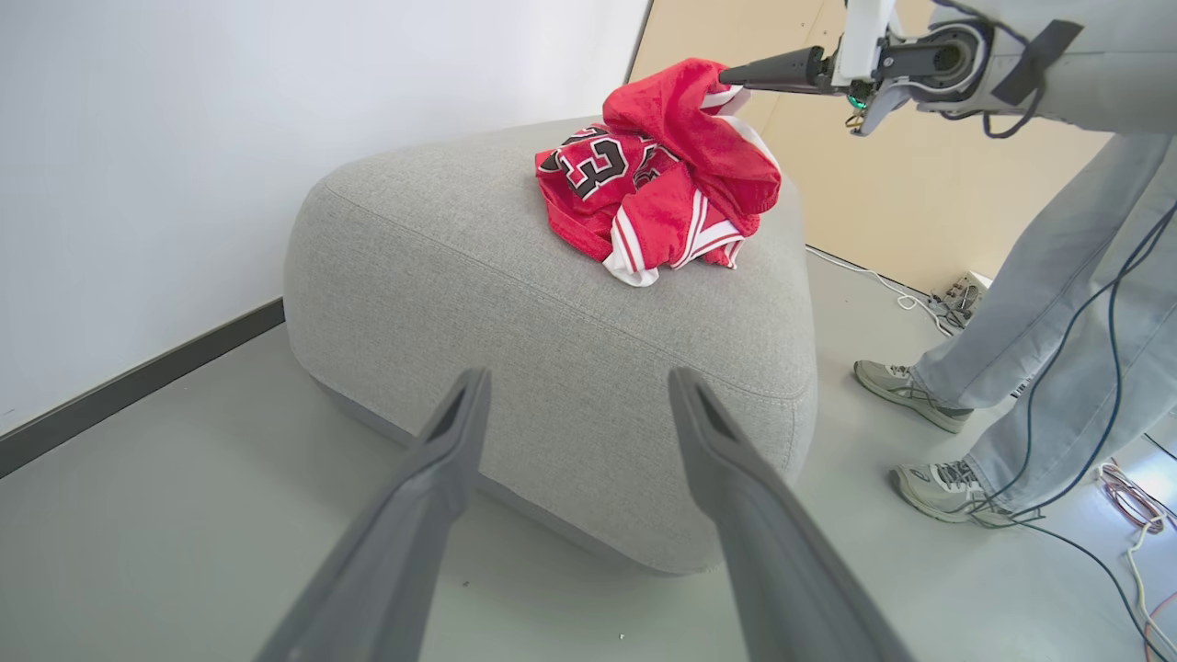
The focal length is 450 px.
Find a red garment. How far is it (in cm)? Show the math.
Position in the image: (659, 182)
Edge pixels: (551, 226), (762, 143)
Apparent size = √((762 - 551)² + (226 - 143)²) = 227 px
Real size ≈ 18.8 cm
Distance from the camera = focal length · real size / apparent size = 450 · 18.8 / 227 = 37.3 cm
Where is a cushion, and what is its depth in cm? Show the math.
Position in the image: (439, 286)
Edge pixels: (292, 233), (814, 407)
Apparent size = √((814 - 292)² + (407 - 233)²) = 550 px
Real size ≈ 49.2 cm
Distance from the camera = focal length · real size / apparent size = 450 · 49.2 / 550 = 40.3 cm
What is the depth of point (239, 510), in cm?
45.0
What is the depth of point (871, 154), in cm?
149.2
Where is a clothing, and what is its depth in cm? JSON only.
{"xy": [1072, 249], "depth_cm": 70.0}
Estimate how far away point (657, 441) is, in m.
0.35
